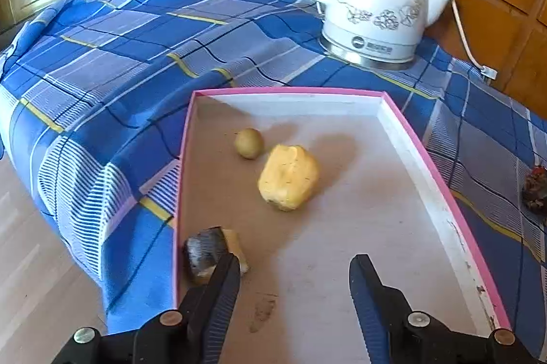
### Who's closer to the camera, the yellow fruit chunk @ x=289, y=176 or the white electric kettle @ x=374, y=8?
the yellow fruit chunk

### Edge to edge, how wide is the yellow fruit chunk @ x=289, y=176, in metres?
0.038 metres

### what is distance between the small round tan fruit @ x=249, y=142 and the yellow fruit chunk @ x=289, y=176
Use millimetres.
50 millimetres

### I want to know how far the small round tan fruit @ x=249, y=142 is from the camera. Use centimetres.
22.9 centimetres

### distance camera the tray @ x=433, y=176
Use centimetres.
21.7 centimetres

